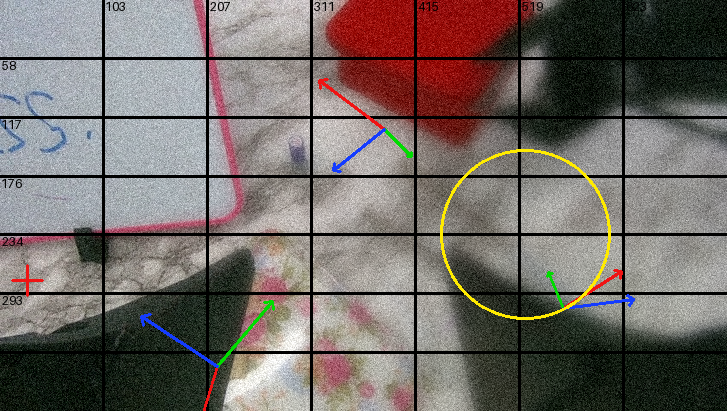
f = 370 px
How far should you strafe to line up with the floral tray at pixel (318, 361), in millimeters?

36 millimeters to the left.

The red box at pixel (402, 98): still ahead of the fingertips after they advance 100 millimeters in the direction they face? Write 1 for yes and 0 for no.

1

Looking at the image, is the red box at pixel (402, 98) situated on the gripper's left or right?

Right.

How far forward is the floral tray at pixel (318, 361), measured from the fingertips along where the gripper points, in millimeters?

28 millimeters.

